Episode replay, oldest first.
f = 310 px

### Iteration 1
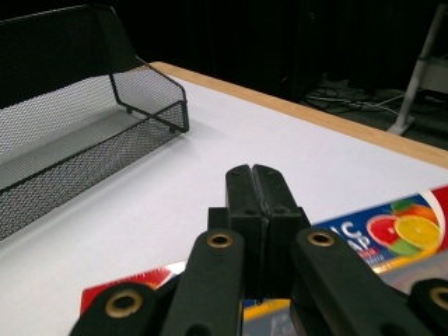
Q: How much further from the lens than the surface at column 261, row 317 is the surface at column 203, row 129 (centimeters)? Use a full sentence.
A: The distance from the camera to the surface at column 203, row 129 exceeds that to the surface at column 261, row 317 by 26.7 cm.
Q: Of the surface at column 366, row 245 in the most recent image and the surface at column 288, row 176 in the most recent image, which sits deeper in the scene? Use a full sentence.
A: Given the surface at column 366, row 245 in the most recent image and the surface at column 288, row 176 in the most recent image, the farther one from the lens is the surface at column 288, row 176 in the most recent image.

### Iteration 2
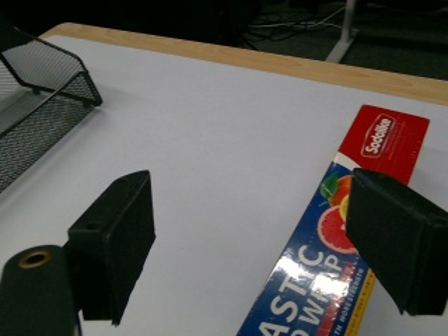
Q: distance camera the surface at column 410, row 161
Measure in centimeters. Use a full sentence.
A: From the viewpoint of this photo, the surface at column 410, row 161 is 21.3 cm away.
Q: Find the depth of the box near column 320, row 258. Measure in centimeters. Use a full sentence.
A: From the viewpoint of this photo, the box near column 320, row 258 is 17.9 cm away.
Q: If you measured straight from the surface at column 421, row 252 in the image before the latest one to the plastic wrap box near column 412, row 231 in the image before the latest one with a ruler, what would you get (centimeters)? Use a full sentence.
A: As the crow flies, the surface at column 421, row 252 in the image before the latest one to the plastic wrap box near column 412, row 231 in the image before the latest one is 1.8 cm.
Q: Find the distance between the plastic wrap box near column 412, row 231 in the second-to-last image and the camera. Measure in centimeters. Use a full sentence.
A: In camera coordinates, the plastic wrap box near column 412, row 231 in the second-to-last image has a depth of 21.8 cm.

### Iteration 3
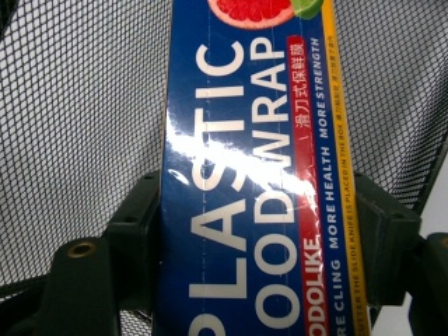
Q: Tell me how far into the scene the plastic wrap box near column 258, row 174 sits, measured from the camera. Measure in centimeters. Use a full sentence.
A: The plastic wrap box near column 258, row 174 lies at roughly 8.2 cm from the camera.
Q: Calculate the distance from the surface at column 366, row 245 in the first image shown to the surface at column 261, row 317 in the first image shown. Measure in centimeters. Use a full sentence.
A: The 3D distance between the surface at column 366, row 245 in the first image shown and the surface at column 261, row 317 in the first image shown comes to 8.9 cm.
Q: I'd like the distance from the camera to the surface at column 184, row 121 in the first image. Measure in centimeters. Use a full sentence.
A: The surface at column 184, row 121 in the first image sits 41.4 cm from the camera.
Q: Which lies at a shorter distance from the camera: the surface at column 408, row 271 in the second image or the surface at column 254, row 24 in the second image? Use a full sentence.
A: The nearer to the camera, of the surface at column 408, row 271 in the second image and the surface at column 254, row 24 in the second image, is the surface at column 408, row 271 in the second image.
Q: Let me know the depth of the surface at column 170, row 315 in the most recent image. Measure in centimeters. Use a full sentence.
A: The range from the camera to the surface at column 170, row 315 in the most recent image is 7.6 cm.
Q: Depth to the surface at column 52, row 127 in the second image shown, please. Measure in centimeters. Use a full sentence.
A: Measured from the camera, the surface at column 52, row 127 in the second image shown is 34.2 cm away.
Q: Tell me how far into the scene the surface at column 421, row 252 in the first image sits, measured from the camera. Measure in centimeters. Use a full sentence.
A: In camera coordinates, the surface at column 421, row 252 in the first image has a depth of 20.5 cm.
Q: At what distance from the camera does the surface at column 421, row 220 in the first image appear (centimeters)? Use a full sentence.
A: The estimated depth of the surface at column 421, row 220 in the first image from the camera is 22.6 cm.
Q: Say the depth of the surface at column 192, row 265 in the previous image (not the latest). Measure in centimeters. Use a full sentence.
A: The distance between the lens and the surface at column 192, row 265 in the previous image (not the latest) is 24.6 cm.
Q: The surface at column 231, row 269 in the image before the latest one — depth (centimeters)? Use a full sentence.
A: Looking through the camera, the surface at column 231, row 269 in the image before the latest one is about 23.9 cm away.
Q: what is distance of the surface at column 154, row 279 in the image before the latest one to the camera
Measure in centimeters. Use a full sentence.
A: From the lens, the surface at column 154, row 279 in the image before the latest one is about 24.2 cm away.
